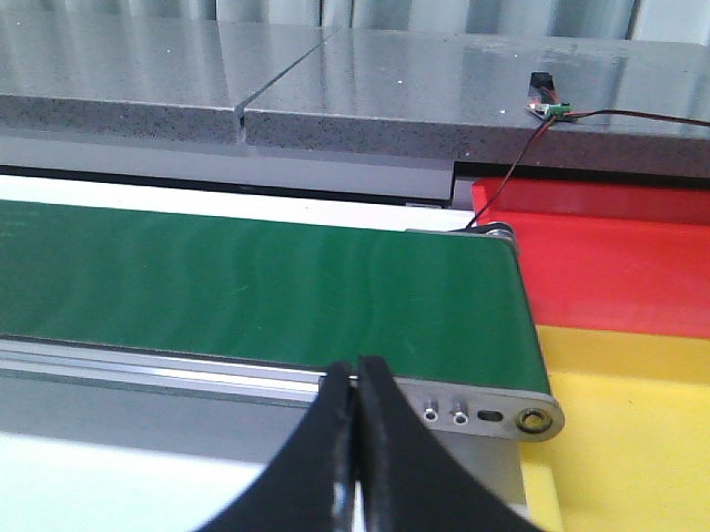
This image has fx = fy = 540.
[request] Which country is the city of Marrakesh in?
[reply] Marrakesh is in Morocco.
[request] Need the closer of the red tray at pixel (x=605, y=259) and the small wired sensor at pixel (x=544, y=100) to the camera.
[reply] The red tray
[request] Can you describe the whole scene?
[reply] A flat panel in a silver metal frame sits in the middle, with bright red and yellow areas to its right. Behind it are speckled grey slabs with a small electronic part and thin wires on top. Dark, blurry gripper fingers reach in from the bottom edge.
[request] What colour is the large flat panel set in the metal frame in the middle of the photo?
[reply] Green
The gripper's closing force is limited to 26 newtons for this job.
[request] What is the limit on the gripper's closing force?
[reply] 26 newtons
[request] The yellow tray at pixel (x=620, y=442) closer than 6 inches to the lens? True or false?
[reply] False
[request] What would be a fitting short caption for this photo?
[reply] Robot gripper facing a framed green panel
